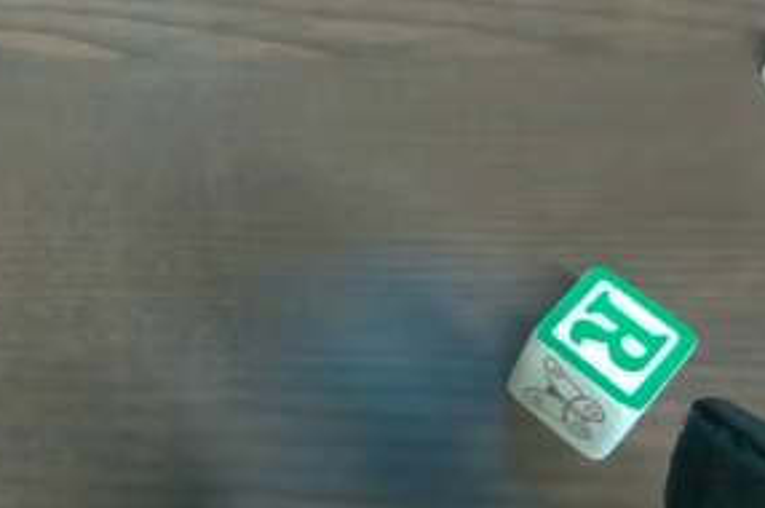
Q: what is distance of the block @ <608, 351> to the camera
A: The camera is 20.6 cm from the block @ <608, 351>.
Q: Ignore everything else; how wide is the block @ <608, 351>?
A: About 4.1 cm, judging by the image.
